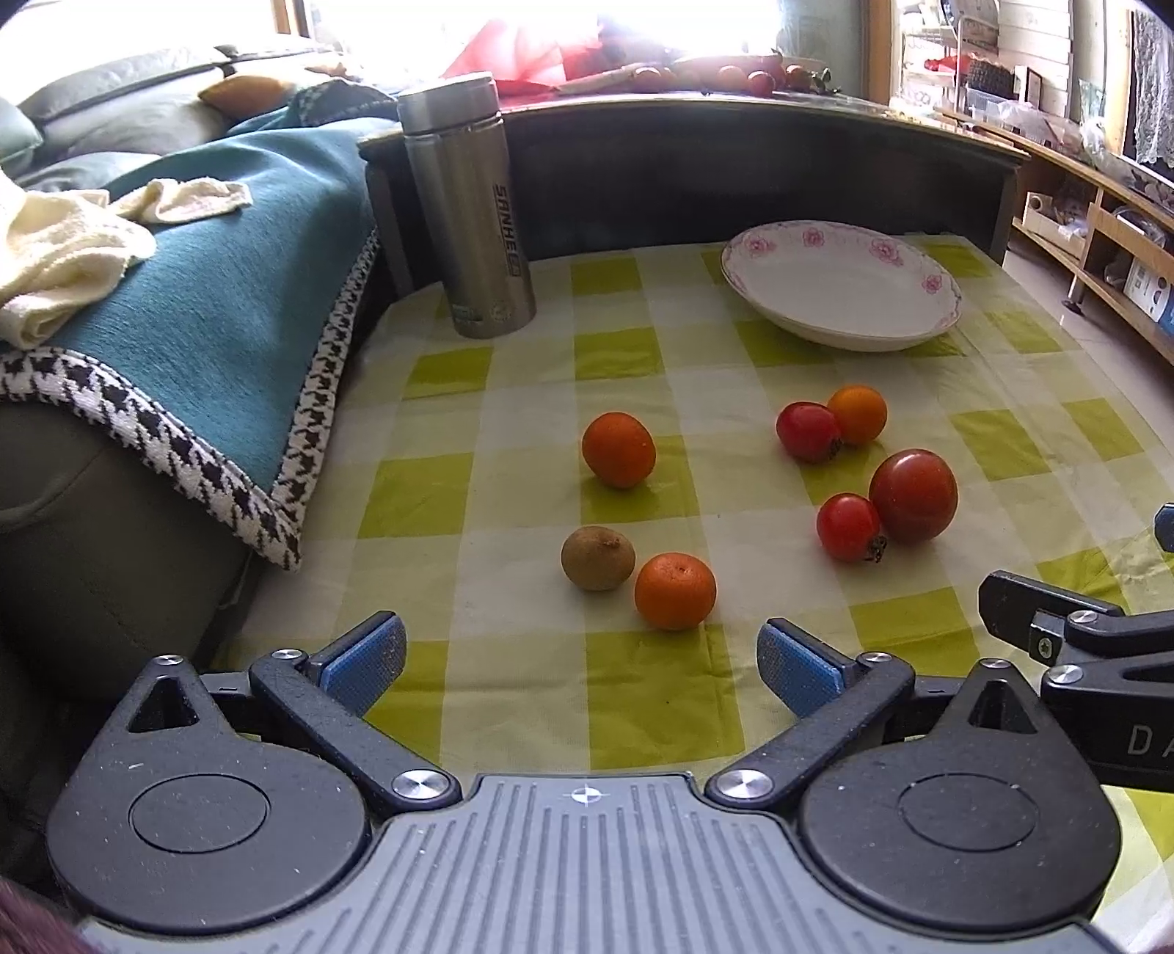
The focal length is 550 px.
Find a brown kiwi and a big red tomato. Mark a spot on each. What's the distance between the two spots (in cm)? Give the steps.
Brown kiwi: at (599, 558), depth ≈ 21.5 cm
Big red tomato: at (914, 496), depth ≈ 20.6 cm
Gap across the image ≈ 13.9 cm
Depth gap = 21.5 - 20.6 = 0.9 cm
Distance = √(gap across the image² + depth gap²) = √(13.9² + 0.9²) = 13.9 cm
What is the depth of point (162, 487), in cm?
17.2
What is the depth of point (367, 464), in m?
0.296
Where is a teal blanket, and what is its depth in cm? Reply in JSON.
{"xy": [199, 294], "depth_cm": 20.1}
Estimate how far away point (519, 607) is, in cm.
22.5
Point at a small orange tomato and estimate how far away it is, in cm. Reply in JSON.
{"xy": [857, 415], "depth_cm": 25.7}
